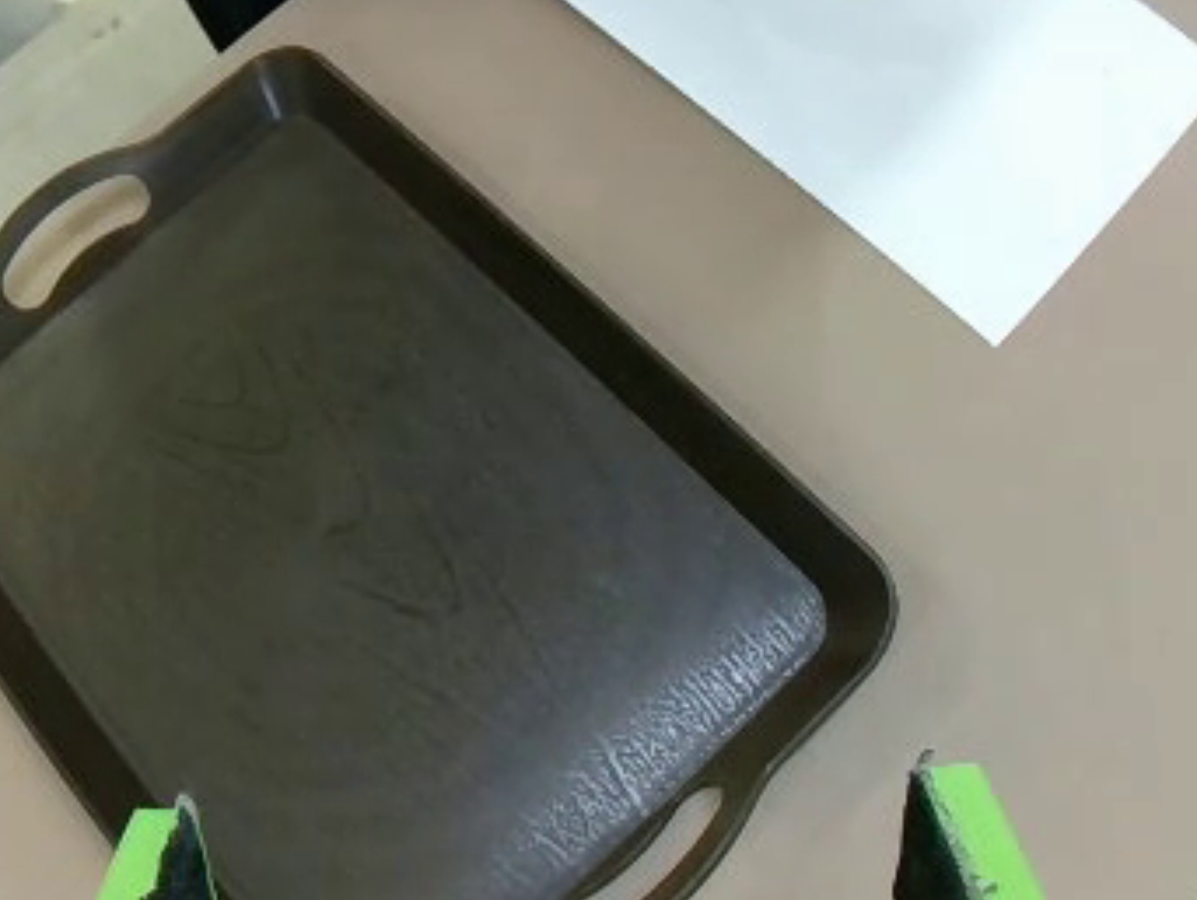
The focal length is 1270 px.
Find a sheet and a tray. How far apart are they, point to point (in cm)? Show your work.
Sheet: pixel (918, 54), depth ~ 56.6 cm
Tray: pixel (327, 527), depth ~ 52.0 cm
Offset across the image ~ 35.0 cm
Depth offset = 56.6 - 52.0 = 4.6 cm
Distance = sqrt(offset across the image**2 + depth offset**2) = sqrt(35.0**2 + 4.6**2) = 35.3 cm
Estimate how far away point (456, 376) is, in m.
0.535
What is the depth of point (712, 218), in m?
0.550
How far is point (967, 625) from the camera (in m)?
0.472
